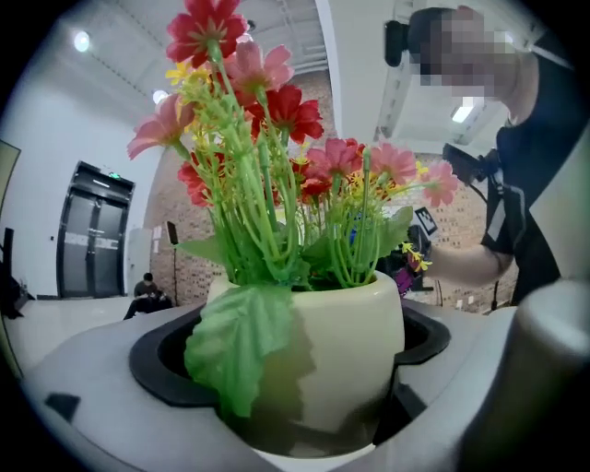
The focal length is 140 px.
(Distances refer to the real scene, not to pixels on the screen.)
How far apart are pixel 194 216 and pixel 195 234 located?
36.5cm

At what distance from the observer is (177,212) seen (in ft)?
7.637

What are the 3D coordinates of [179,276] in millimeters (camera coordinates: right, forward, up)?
(-2219, 2070, -771)

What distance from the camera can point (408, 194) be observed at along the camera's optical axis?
4.663ft

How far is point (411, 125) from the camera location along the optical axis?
119.1cm

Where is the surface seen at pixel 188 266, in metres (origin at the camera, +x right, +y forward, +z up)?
(-1.927, 2.037, -0.565)

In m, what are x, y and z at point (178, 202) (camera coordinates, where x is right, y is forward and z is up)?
(-2.540, 2.370, 0.681)

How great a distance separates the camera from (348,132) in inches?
52.78

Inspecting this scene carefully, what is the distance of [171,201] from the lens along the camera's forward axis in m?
2.458

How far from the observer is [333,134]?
1.773 metres

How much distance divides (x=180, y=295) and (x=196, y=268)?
2.494 ft

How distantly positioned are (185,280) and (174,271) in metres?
0.412

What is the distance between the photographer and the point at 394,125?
130.9 cm

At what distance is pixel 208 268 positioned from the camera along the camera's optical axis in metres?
1.922

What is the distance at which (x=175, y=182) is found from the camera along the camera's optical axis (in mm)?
2537

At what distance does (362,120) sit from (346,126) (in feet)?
0.636
